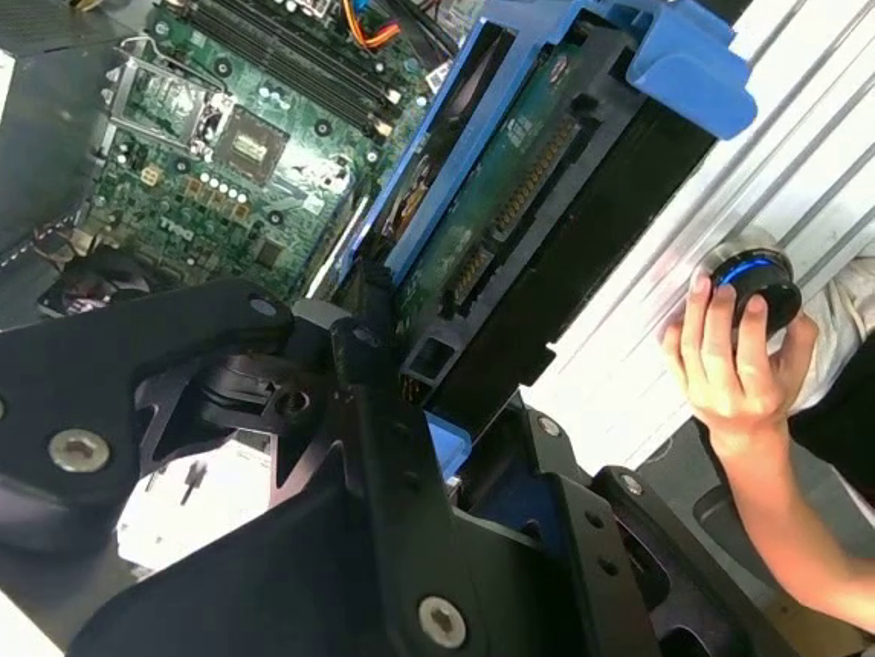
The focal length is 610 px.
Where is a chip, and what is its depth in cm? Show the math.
Position in the image: (252, 144)
Edges: (223, 131), (279, 159)
Apparent size = √((279 − 223)² + (159 − 131)²) = 63 px
Actual size ≈ 4.2 cm
Depth = focal length × actual size / apparent size = 610 × 4.2 / 63 = 40.7 cm
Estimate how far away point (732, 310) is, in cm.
44.4
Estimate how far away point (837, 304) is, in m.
0.734
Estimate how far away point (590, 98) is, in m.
0.091
